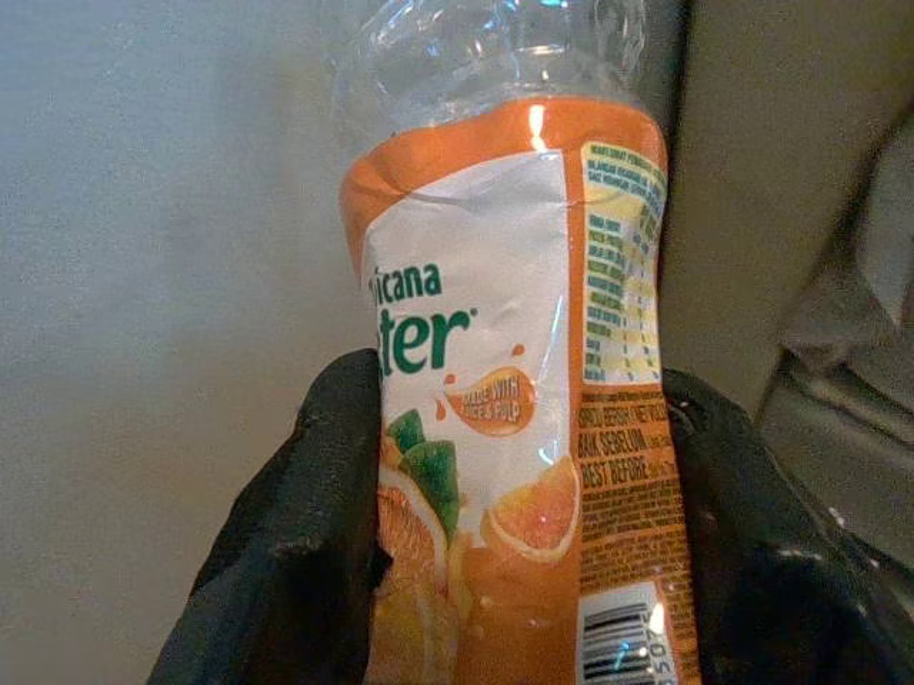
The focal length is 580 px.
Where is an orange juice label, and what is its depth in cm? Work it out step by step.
Pixel: (503, 227)
Edges: (383, 403), (660, 389)
Span in pixels = √((660 − 383)² + (403 − 389)²) = 277 px
Physical span ≈ 3.7 cm
Distance from the camera = focal length × physical span / span in pixels = 580 × 3.7 / 277 = 7.7 cm
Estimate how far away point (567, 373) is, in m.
0.07
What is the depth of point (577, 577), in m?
0.07
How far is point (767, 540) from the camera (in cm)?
6.0
